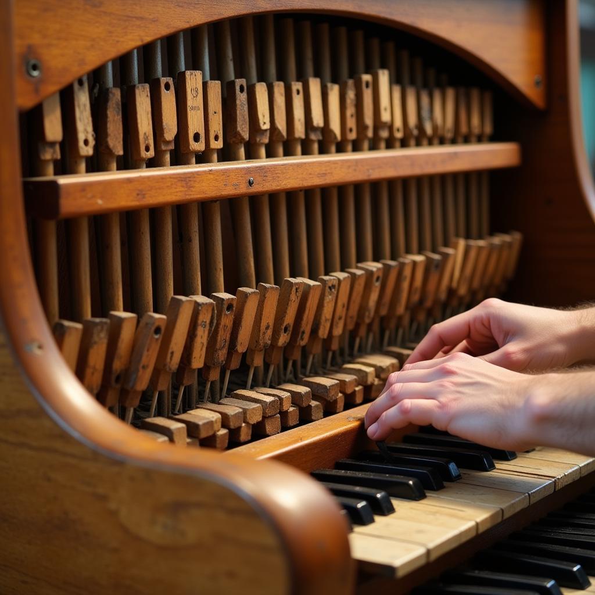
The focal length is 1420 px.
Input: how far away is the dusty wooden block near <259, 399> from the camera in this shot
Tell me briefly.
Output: It's roughly 39.9 in from the lens.
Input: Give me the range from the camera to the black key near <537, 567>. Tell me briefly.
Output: About 37.4 in.
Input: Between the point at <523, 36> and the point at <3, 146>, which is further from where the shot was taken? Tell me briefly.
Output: The point at <523, 36>, I'd say.
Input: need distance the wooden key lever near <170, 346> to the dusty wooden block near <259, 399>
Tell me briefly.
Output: I get 3.3 in.
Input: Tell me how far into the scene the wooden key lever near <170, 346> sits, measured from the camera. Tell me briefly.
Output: Roughly 38.2 in.
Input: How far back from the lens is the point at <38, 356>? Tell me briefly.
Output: Its depth is about 33.8 in.
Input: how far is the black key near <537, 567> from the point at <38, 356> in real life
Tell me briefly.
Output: About 14.2 in.
